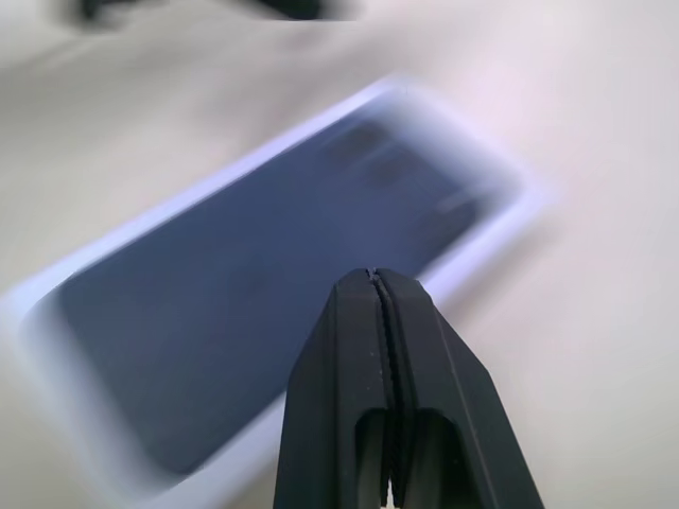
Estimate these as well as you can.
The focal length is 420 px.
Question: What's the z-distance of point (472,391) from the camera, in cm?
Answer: Roughly 6.3 cm.

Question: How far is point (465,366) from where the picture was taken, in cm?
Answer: Close to 6.6 cm.

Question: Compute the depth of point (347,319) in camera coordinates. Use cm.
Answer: It's roughly 7.1 cm from the lens.

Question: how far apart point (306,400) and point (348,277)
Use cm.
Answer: Close to 3.1 cm.

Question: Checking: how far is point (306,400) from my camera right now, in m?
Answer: Its depth is about 0.063 m.

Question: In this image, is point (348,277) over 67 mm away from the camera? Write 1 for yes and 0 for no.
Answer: 1

